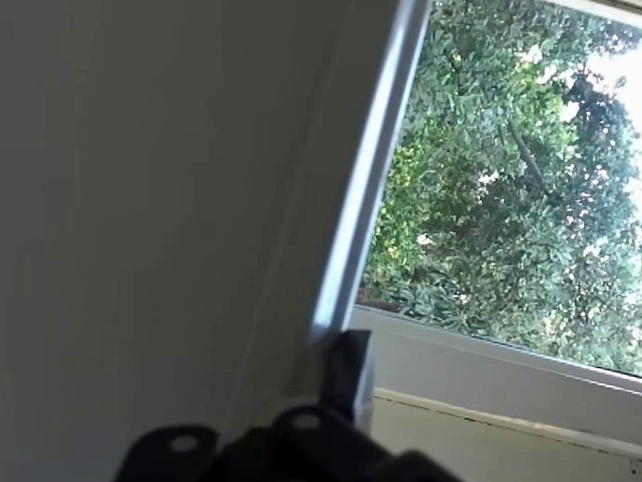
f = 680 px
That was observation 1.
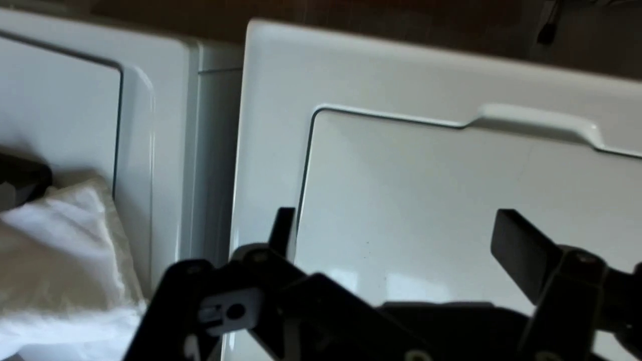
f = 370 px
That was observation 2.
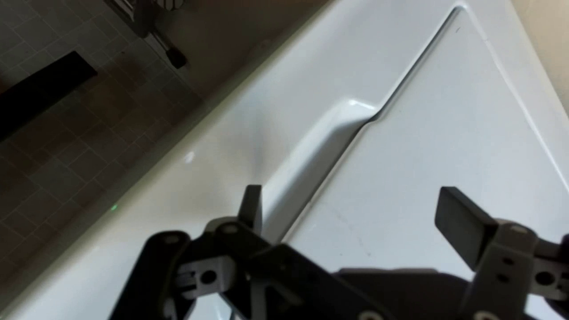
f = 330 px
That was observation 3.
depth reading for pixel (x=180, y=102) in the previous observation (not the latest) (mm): 434
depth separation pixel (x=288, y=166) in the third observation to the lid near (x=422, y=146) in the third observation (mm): 60
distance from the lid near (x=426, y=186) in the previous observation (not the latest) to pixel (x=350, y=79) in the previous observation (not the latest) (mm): 158
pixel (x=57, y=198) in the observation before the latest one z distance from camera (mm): 449
